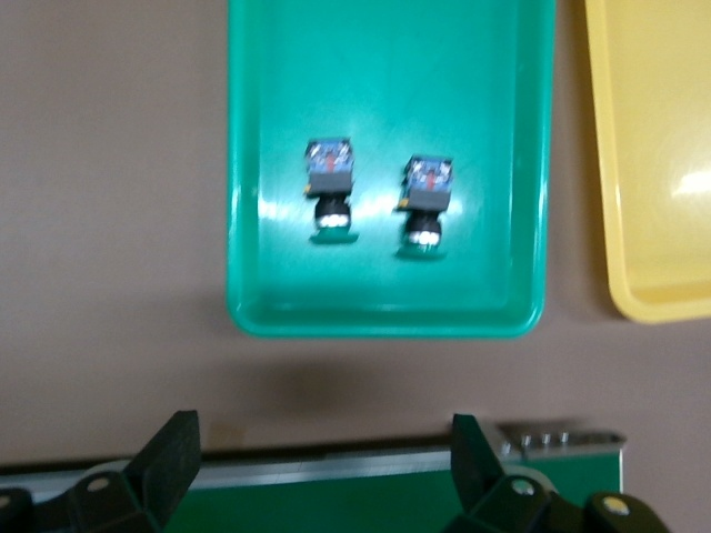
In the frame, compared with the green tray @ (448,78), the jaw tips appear lower.
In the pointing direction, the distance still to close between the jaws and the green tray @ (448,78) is 215 mm.
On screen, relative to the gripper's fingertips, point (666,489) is lower.
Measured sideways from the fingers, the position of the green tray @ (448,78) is 88 mm to the right.
